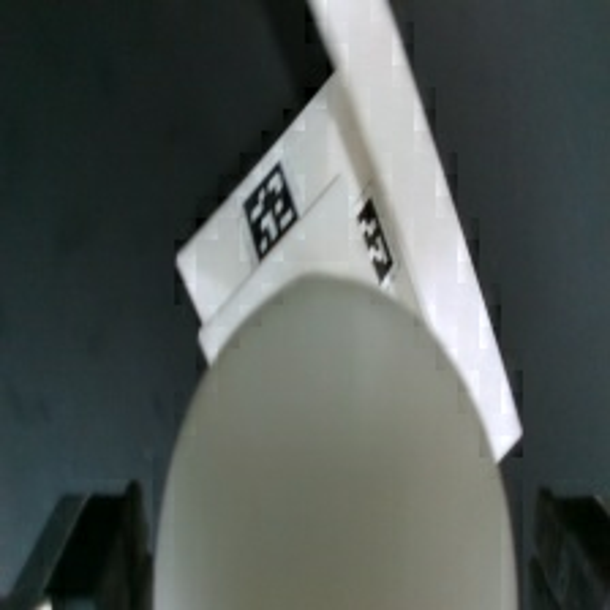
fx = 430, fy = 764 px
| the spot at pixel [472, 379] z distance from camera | 0.18 meters |
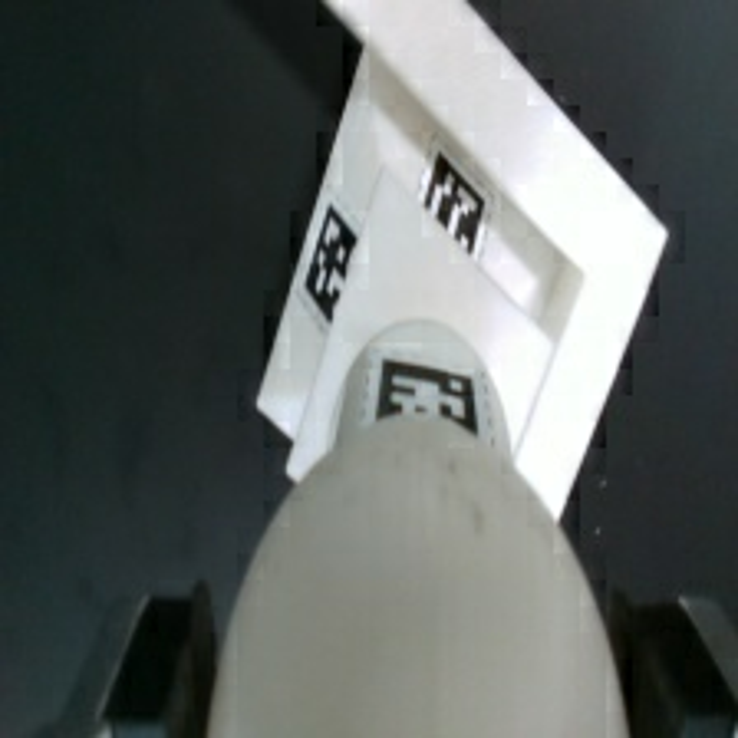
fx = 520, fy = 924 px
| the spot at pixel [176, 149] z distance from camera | 0.20 meters |
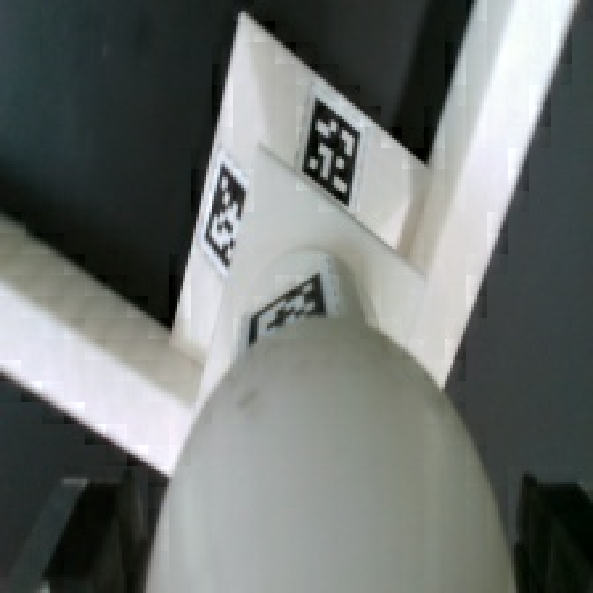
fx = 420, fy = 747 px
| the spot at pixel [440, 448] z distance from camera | 0.06 meters |
